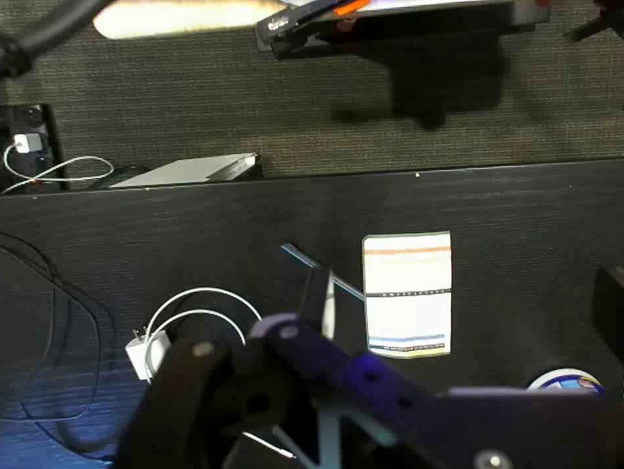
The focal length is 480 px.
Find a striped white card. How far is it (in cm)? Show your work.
Location: (408, 297)
Edges: (405, 233), (411, 358)
Size in the image = √((411 - 405)² + (358 - 233)²) = 125 px
True size ≈ 15.5 cm
Distance from the camera = focal length · true size / size in the image = 480 · 15.5 / 125 = 59.5 cm
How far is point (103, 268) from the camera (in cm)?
55.0
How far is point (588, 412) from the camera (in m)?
0.092
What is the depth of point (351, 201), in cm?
54.0
